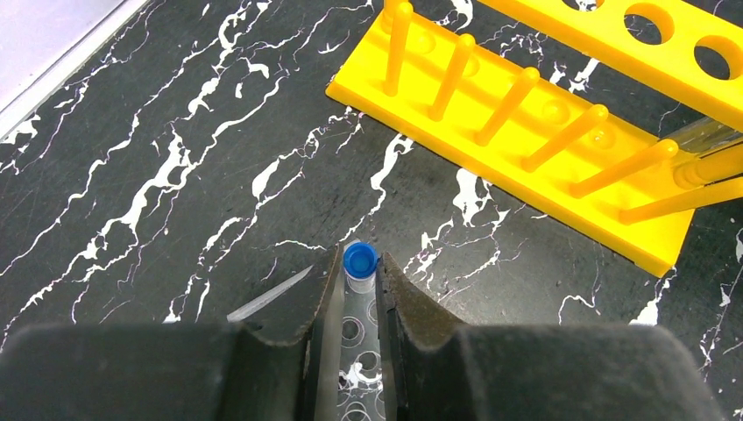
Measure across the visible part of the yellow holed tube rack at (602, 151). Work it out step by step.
True size ≈ 22.8 cm
Opposite edges: (362, 39), (689, 220)
Size in pixels = √((689 − 362)² + (220 − 39)²) = 374 px
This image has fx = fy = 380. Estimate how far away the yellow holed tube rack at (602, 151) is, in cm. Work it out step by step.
Distance from the camera = focal length × true size ÷ size in pixels = 380 × 22.8 ÷ 374 = 23.2 cm
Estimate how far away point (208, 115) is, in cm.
24.4
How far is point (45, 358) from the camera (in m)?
0.032
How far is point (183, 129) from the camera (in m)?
0.241
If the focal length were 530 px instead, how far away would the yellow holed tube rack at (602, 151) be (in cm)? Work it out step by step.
Distance from the camera = focal length × true size ÷ size in pixels = 530 × 22.8 ÷ 374 = 32.3 cm
